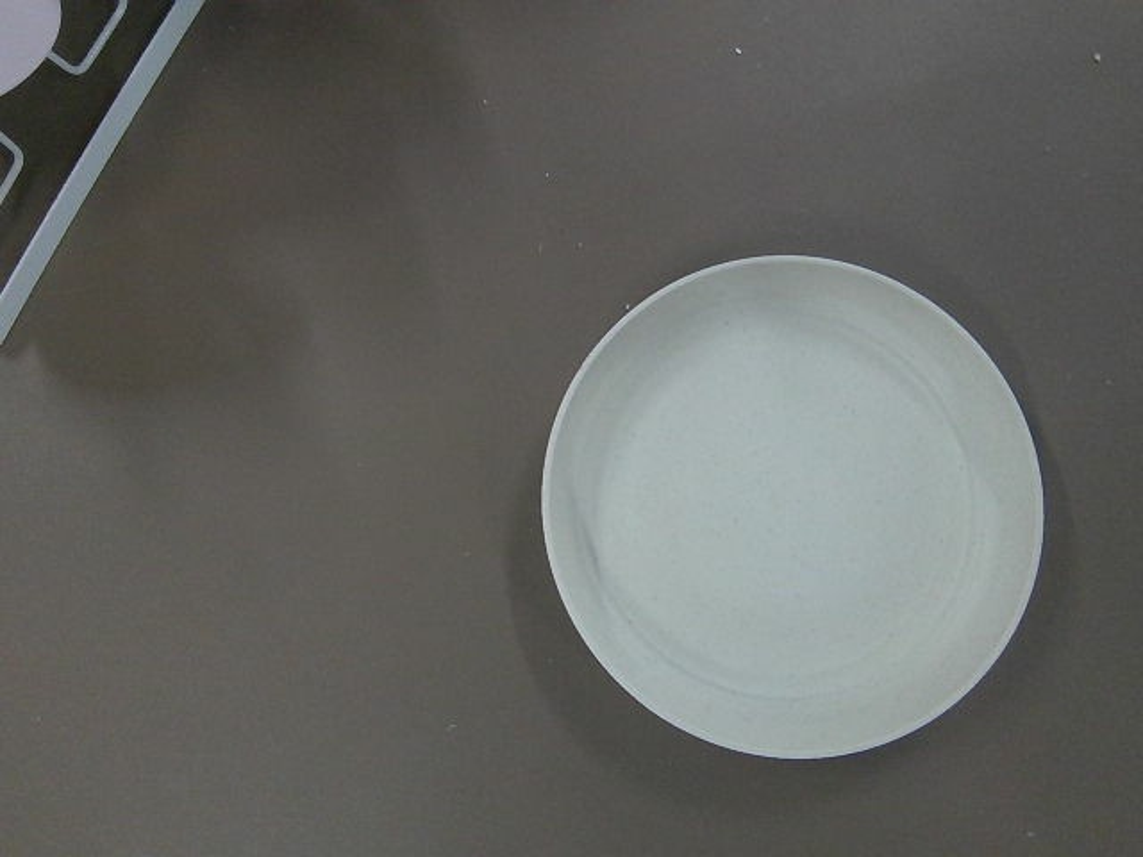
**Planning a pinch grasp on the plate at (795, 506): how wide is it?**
About 207 millimeters across.

